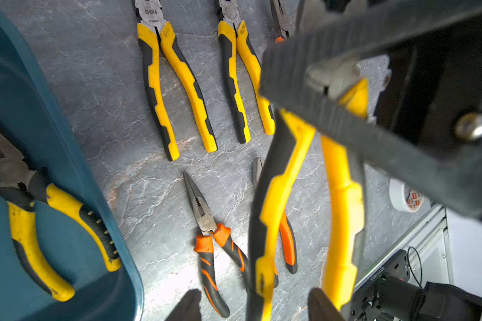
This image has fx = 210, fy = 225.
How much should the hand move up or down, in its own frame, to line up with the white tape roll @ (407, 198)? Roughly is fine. It's 12 centimeters down in the gripper's frame.
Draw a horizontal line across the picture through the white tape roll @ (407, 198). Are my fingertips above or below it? In the picture, the fingertips are below the white tape roll @ (407, 198).
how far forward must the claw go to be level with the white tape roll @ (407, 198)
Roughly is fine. Estimated 29 centimeters.
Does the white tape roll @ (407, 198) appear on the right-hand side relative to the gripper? Yes.
